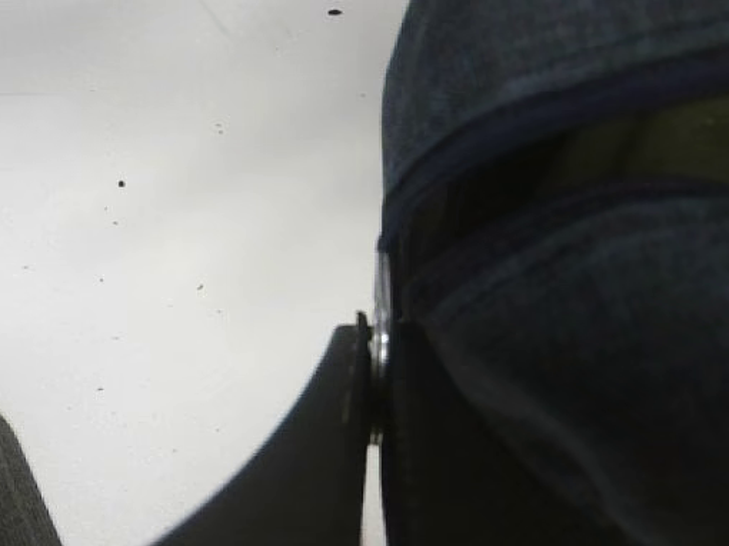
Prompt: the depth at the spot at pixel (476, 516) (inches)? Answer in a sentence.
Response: The spot at pixel (476, 516) sits 2.7 inches from the camera.

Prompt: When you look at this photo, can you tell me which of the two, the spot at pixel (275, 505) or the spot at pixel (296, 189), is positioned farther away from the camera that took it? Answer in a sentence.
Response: Between the spot at pixel (275, 505) and the spot at pixel (296, 189), the object deeper in the scene is the spot at pixel (296, 189).

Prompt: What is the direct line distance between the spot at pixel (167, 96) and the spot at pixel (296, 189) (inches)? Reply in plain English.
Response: Straight-line distance, the spot at pixel (167, 96) to the spot at pixel (296, 189): 3.6 inches.

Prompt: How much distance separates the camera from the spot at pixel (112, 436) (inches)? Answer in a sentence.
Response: The camera depth at the spot at pixel (112, 436) is 10.9 inches.

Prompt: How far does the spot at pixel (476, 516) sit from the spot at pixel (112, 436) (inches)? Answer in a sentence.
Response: Taking depth into account, the spot at pixel (112, 436) and the spot at pixel (476, 516) are 9.4 inches apart.

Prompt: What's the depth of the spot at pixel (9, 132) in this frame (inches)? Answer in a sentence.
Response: The distance between the lens and the spot at pixel (9, 132) is 13.9 inches.

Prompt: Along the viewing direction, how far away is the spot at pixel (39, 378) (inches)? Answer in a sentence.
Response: Relative to the camera, the spot at pixel (39, 378) sits at a depth of 11.5 inches.

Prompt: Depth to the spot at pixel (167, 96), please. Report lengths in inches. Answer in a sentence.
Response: Looking through the camera, the spot at pixel (167, 96) is about 13.9 inches away.

